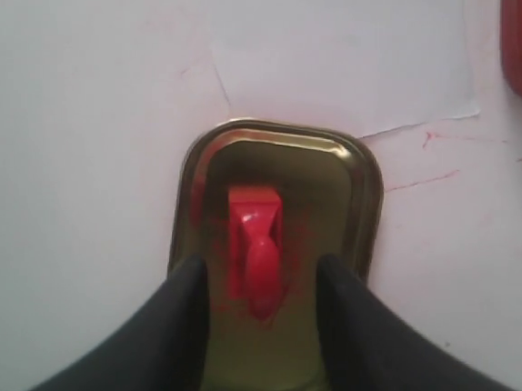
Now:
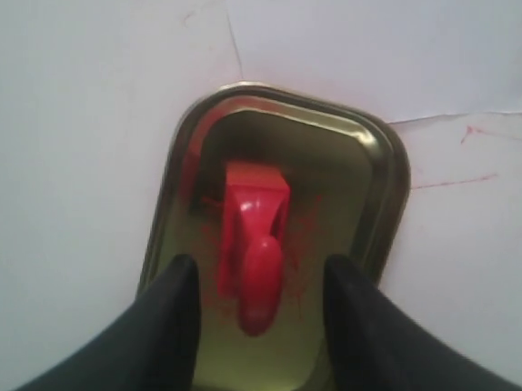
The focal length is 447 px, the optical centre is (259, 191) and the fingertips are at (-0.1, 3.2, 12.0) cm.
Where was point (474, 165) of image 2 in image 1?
[437, 165]
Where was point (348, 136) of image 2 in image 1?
[327, 153]
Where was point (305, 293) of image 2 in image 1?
[302, 290]
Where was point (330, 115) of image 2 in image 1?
[310, 137]
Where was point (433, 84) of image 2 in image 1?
[392, 101]
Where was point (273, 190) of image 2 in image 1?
[268, 203]
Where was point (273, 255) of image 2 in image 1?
[268, 250]
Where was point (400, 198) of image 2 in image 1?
[377, 201]
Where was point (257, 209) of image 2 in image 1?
[256, 219]
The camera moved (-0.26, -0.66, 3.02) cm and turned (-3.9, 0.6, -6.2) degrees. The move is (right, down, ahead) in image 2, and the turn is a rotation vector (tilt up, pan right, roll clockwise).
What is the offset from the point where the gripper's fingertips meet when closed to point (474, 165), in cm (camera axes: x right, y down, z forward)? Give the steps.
Same point in image 1: (437, 165)
Lens distortion: small
With the camera's turn undone = (437, 165) rotated by (3.9, -0.6, 6.2) degrees = (436, 154)
Disparity in x = 436 - 474 = -38 px
Pixels from centre = 436 - 259 = 177 px
Depth = (focal length * move right - pixels from centre * move ahead) / disparity = (447 * (-0.26) - 177 * 3.02) / (-38) = (-116.22 - 534.54) / (-38) = -650.76 / (-38) = 17.1 cm
Right of the camera = (x - centre x) * depth / focal length = (474 - 259) * 17.1 / 447 = 8.2 cm
Down from the camera = (y - centre y) * depth / focal length = (165 - 191) * 17.1 / 447 = -1.0 cm
Offset = (right, down, depth) - fingertips = (8.2, -1.0, 17.1) - (-0.1, 3.2, 12.0) = (8.3, -4.2, 5.1) cm
Between the fingers? no
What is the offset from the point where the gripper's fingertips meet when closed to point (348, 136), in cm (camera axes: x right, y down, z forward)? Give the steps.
Same point in image 1: (327, 153)
Lens distortion: small
With the camera's turn undone = (327, 153) rotated by (3.9, -0.6, 6.2) degrees = (328, 130)
Disparity in x = 328 - 348 = -20 px
Pixels from centre = 328 - 259 = 69 px
Depth = (focal length * move right - pixels from centre * move ahead) / disparity = (447 * (-0.26) - 69 * 3.02) / (-20) = (-116.22 - 208.38) / (-20) = -324.6 / (-20) = 16.2 cm
Right of the camera = (x - centre x) * depth / focal length = (348 - 259) * 16.2 / 447 = 3.2 cm
Down from the camera = (y - centre y) * depth / focal length = (136 - 191) * 16.2 / 447 = -2.0 cm
Offset = (right, down, depth) - fingertips = (3.2, -2.0, 16.2) - (-0.1, 3.2, 12.0) = (3.3, -5.2, 4.2) cm
Between the fingers? no
